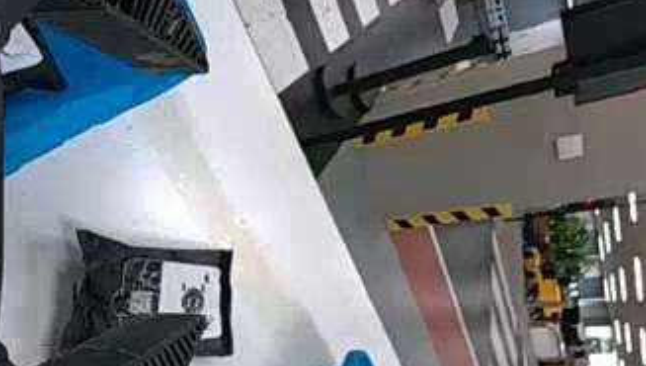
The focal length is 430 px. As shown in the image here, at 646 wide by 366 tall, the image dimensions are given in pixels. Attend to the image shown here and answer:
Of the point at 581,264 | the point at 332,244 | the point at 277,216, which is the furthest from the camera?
the point at 581,264

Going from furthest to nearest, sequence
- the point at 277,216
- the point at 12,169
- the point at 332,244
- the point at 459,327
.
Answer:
the point at 459,327
the point at 332,244
the point at 277,216
the point at 12,169

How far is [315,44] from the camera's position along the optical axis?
2.38 metres

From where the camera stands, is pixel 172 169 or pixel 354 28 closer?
pixel 172 169

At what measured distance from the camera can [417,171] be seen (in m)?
2.53

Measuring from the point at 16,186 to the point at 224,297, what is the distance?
176 mm

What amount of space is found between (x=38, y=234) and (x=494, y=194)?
2.46 m

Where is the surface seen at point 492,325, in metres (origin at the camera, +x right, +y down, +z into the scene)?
(2.337, 1.961, 5.631)

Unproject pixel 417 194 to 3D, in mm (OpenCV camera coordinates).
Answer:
(590, 74, 2611)

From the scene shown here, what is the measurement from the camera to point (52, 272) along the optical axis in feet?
0.90

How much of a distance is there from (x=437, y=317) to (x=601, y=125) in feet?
7.01

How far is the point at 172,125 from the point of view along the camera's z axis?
384 millimetres

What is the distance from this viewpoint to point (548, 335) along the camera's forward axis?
6.80m

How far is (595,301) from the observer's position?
794.9cm

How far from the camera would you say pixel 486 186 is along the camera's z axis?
2.42 m

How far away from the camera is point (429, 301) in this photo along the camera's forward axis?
3402 mm

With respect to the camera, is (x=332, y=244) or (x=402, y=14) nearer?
(x=332, y=244)

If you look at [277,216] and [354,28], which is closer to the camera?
[277,216]

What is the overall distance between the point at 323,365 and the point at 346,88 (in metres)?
2.07

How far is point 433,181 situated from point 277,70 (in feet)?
3.71

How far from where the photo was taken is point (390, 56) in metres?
3.58

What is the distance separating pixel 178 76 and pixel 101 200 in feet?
0.35

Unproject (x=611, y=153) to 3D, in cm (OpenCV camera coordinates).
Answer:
(149.5, -15.6, 208.3)
